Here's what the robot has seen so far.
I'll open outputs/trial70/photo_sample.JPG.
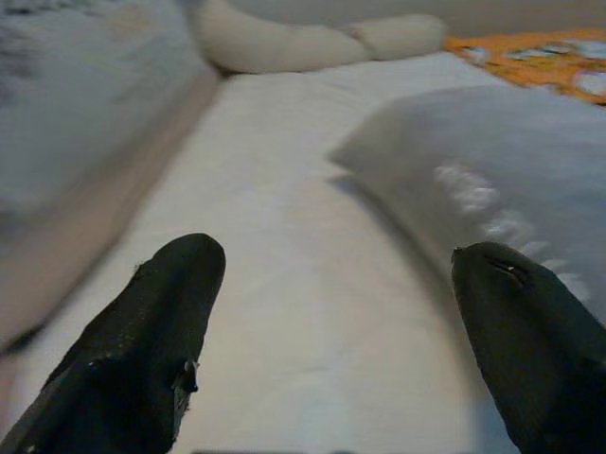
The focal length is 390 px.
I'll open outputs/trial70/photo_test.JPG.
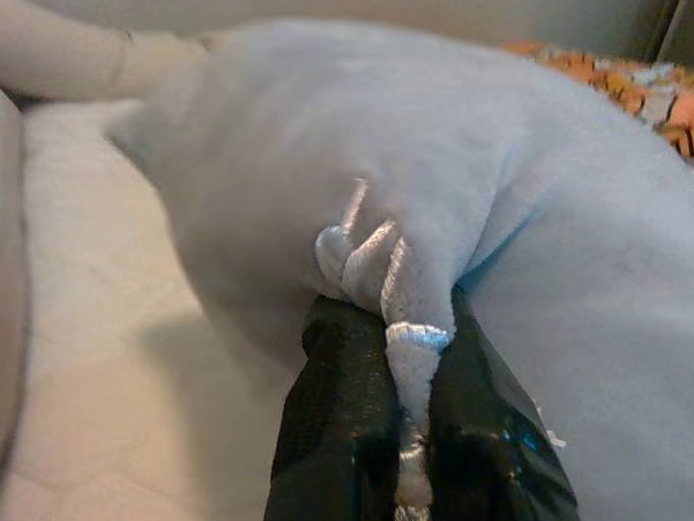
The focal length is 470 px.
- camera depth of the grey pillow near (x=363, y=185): 89 mm
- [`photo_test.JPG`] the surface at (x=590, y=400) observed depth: 90 mm
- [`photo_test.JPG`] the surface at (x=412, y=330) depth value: 66 mm
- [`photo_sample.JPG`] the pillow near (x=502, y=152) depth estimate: 298 mm
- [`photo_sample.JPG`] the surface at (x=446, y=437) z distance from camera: 273 mm
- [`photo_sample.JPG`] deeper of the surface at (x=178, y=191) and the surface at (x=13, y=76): the surface at (x=178, y=191)
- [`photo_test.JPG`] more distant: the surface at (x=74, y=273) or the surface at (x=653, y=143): the surface at (x=74, y=273)
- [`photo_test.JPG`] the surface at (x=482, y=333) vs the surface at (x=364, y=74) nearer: the surface at (x=482, y=333)
